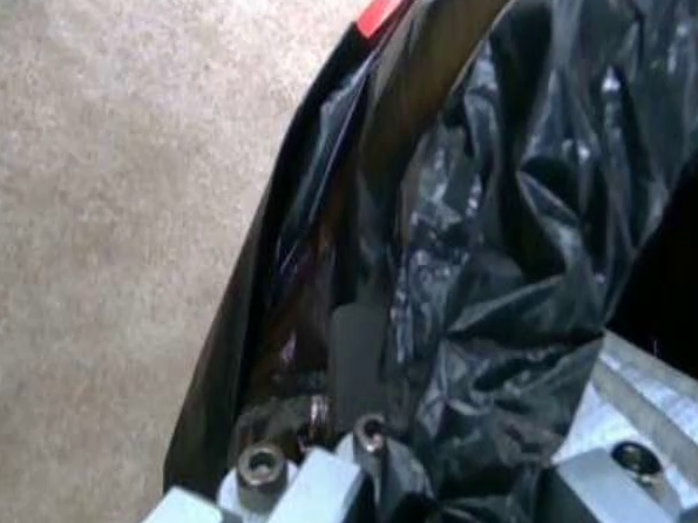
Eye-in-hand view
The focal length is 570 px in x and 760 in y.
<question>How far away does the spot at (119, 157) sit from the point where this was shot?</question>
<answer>approximately 19.7in</answer>
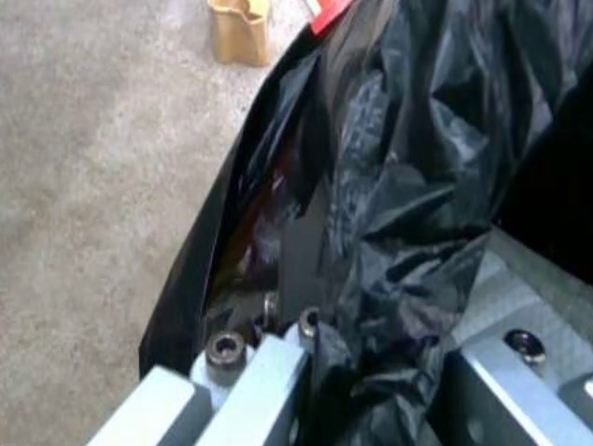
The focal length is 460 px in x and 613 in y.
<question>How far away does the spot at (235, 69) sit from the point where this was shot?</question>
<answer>approximately 27.6in</answer>
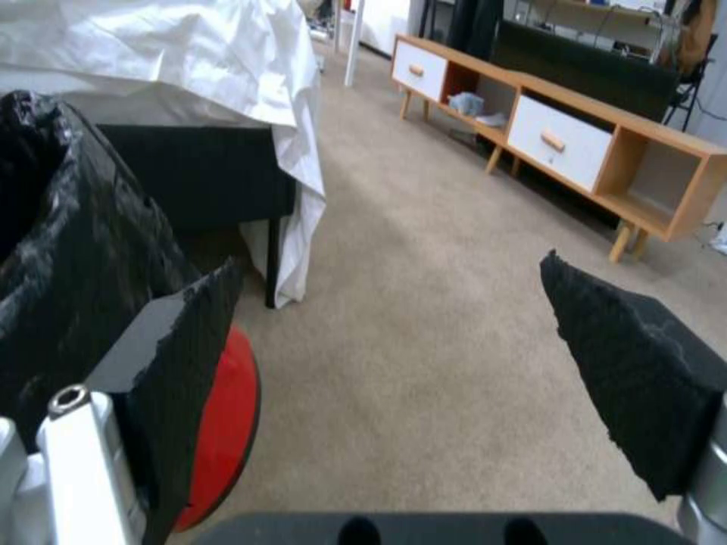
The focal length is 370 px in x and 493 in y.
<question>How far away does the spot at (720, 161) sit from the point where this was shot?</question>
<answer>approximately 48.4in</answer>
